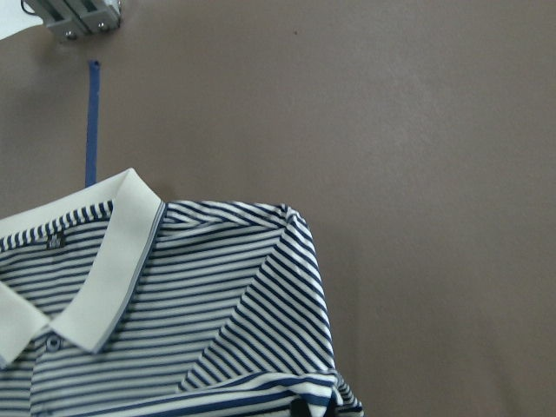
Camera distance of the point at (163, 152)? About 0.327 m
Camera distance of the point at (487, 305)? About 0.251 m
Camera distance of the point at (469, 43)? About 0.311 m
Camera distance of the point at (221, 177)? About 0.311 m
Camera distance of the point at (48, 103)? About 0.361 m
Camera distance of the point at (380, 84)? About 0.314 m
